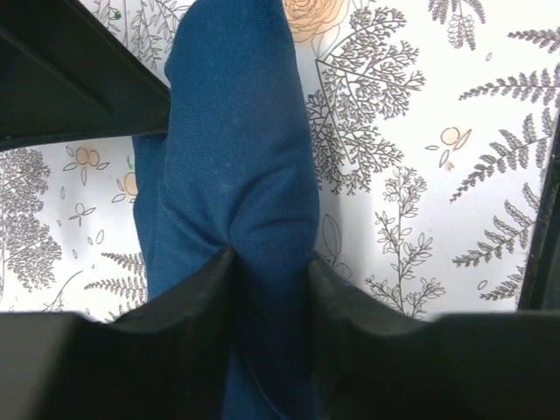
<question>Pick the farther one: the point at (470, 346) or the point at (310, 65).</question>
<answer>The point at (310, 65)</answer>
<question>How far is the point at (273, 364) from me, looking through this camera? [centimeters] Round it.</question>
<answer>Approx. 13 centimetres</answer>
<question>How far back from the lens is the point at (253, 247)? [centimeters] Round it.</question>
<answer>Approx. 13 centimetres</answer>
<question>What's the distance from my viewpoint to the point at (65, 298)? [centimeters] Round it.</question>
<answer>Approx. 22 centimetres</answer>
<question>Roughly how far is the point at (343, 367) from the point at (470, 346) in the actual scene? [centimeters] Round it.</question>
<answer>Approx. 4 centimetres</answer>
